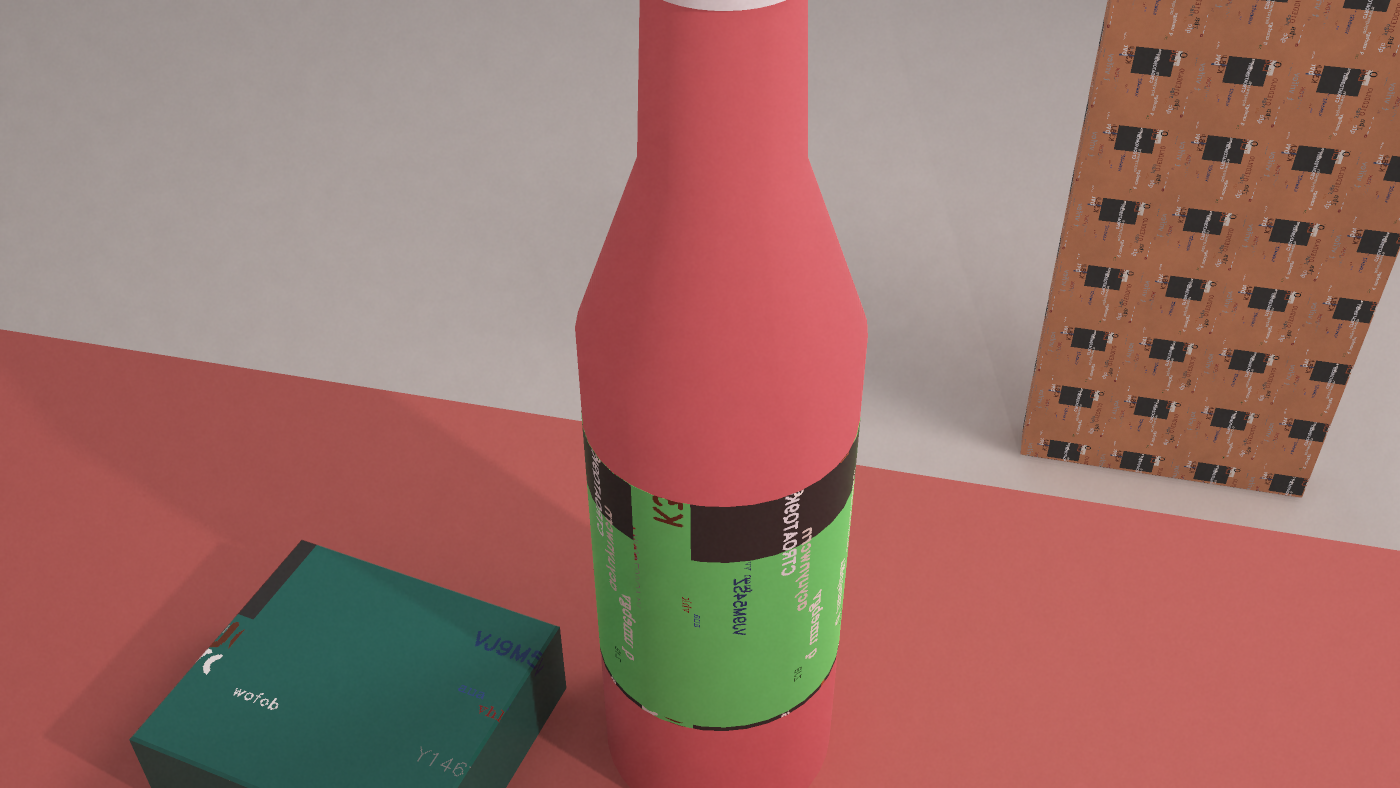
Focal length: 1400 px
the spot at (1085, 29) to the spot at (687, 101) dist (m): 2.504
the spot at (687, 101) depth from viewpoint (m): 0.239
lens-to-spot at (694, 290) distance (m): 0.257
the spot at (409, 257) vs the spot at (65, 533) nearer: spot at (65, 533)
